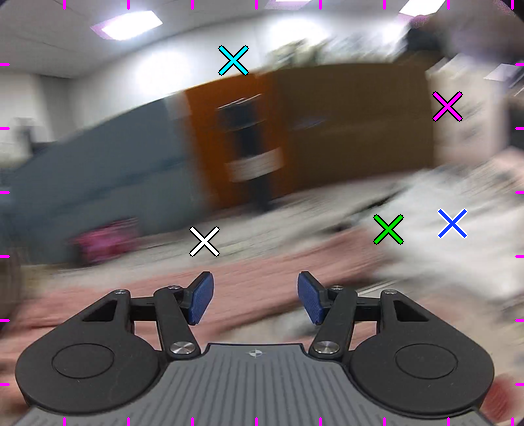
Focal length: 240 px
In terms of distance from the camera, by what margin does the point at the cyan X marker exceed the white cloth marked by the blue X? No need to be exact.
118 inches.
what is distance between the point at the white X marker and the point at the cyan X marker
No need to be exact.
150 inches.
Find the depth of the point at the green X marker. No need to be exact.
10 inches.
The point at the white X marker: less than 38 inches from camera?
Yes.
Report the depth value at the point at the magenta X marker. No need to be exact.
17 inches.
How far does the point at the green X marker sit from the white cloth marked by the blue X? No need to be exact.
4 inches.
